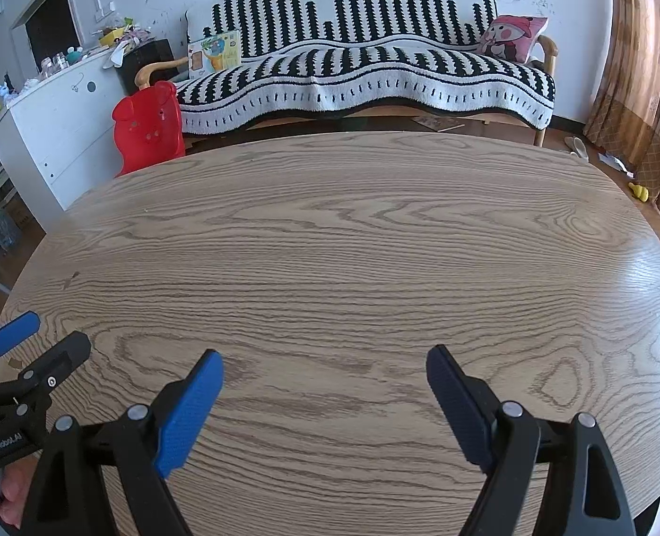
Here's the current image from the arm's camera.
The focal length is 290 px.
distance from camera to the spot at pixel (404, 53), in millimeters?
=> 775 millimeters
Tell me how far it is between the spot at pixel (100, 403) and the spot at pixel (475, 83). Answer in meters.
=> 1.158 meters
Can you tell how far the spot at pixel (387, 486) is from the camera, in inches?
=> 5.4 inches
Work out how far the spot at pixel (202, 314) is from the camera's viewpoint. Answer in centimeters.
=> 23.6 centimeters
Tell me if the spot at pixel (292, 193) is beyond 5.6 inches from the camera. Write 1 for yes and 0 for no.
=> 1
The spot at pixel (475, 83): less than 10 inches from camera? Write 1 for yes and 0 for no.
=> 0
